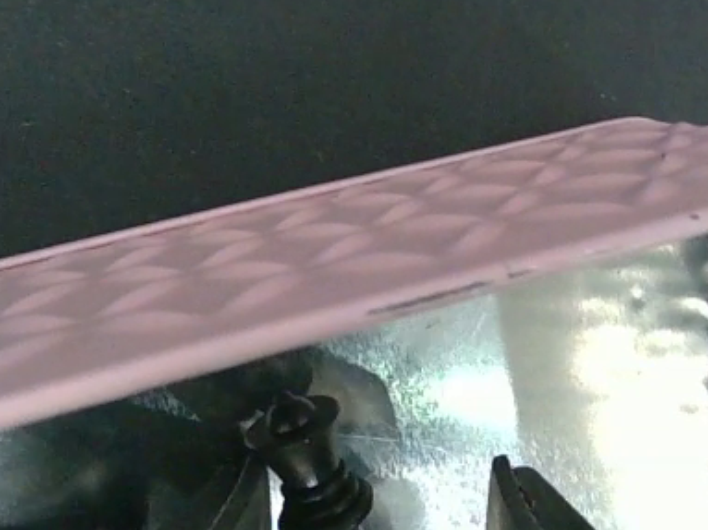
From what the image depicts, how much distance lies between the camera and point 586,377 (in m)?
0.114

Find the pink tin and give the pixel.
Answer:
(337, 266)

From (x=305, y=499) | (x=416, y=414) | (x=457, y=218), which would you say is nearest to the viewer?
(x=457, y=218)

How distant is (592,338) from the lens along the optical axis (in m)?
0.113

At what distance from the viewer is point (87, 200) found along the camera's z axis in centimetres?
8.9

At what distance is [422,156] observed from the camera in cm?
10.1

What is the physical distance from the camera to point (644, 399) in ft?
0.387

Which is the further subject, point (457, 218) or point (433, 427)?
point (433, 427)

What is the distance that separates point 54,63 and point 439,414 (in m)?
0.070

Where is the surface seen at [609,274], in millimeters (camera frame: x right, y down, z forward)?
(40, 1, 111)

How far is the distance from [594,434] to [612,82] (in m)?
0.056

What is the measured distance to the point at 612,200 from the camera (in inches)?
2.47

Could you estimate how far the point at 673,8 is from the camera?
10.8 cm

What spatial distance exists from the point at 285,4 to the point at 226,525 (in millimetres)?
62

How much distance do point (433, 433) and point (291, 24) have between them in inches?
2.40

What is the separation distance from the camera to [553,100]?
105 mm

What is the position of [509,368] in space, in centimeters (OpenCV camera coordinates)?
(2.4, 1.6, 10.9)

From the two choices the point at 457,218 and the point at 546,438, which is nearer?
the point at 457,218
